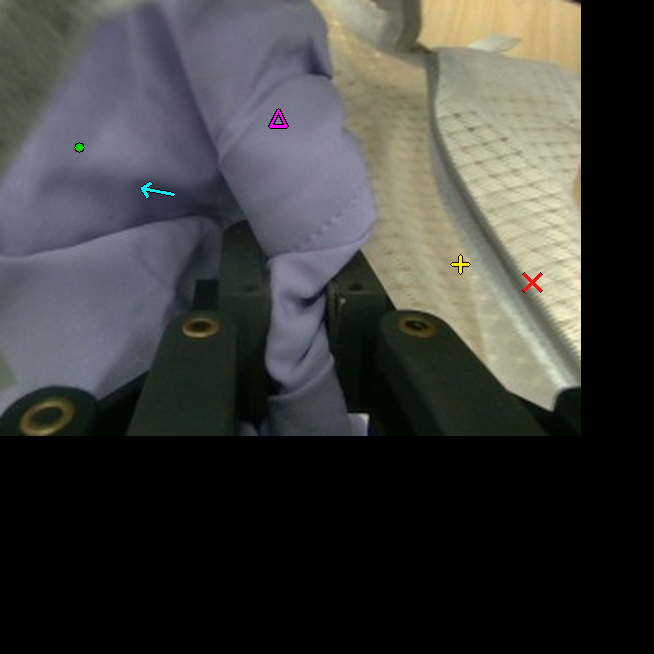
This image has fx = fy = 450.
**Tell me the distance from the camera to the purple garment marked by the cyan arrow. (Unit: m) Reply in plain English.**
0.106 meters from the camera.

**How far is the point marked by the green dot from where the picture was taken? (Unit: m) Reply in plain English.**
0.101 meters from the camera.

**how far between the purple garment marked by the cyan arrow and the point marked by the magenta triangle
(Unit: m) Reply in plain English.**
About 0.043 meters.

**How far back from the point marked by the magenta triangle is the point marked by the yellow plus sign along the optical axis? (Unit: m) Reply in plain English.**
The point marked by the yellow plus sign sits 0.096 meters further back.

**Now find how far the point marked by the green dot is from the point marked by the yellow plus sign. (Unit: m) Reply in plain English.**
Somewhere around 0.142 meters.

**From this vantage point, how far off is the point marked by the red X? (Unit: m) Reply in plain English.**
Roughly 0.167 meters from the viewpoint.

